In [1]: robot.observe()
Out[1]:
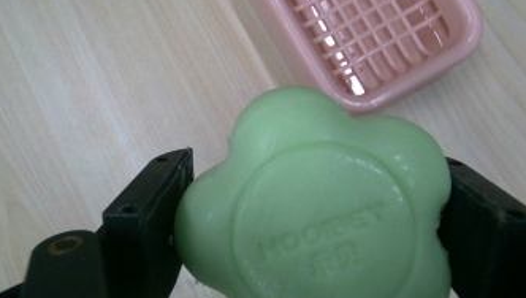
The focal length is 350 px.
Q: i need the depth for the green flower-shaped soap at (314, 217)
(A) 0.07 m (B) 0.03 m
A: (A) 0.07 m
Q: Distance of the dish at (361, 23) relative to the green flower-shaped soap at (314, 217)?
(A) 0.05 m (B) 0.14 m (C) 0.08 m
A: (B) 0.14 m
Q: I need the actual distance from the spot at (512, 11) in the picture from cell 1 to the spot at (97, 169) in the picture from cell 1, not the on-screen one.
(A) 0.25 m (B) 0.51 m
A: (A) 0.25 m
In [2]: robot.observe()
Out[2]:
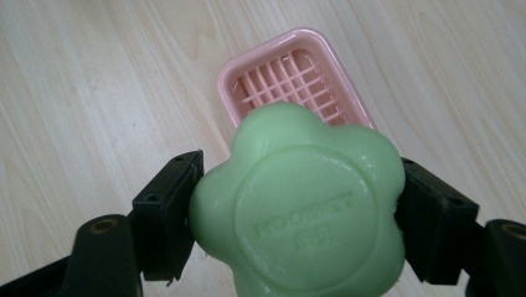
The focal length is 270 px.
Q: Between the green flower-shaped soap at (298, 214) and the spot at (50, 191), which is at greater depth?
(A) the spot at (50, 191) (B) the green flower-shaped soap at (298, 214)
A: (A) the spot at (50, 191)
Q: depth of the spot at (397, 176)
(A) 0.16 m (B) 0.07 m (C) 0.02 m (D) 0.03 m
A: (B) 0.07 m
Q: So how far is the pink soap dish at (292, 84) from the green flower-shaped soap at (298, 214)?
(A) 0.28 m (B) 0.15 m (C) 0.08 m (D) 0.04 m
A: (B) 0.15 m
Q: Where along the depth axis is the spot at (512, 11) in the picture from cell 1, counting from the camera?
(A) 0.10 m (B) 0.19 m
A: (B) 0.19 m
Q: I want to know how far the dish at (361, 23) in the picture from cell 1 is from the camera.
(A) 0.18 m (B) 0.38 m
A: (A) 0.18 m
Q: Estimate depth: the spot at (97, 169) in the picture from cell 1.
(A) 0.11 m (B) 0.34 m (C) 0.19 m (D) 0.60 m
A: (C) 0.19 m
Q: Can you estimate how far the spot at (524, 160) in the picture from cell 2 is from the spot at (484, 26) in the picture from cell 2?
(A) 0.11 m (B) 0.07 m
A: (A) 0.11 m
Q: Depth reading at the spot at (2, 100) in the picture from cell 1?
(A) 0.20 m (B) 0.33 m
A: (A) 0.20 m
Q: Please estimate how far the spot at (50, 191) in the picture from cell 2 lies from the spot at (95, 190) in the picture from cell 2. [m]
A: 0.04 m
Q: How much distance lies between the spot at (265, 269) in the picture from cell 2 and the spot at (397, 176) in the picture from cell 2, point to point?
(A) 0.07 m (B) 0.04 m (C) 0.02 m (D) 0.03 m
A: (B) 0.04 m
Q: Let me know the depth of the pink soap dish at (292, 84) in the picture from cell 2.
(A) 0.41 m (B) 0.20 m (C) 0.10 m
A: (B) 0.20 m
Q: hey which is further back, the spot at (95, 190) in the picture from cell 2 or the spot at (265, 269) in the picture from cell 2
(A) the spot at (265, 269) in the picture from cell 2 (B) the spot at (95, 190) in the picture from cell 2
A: (B) the spot at (95, 190) in the picture from cell 2
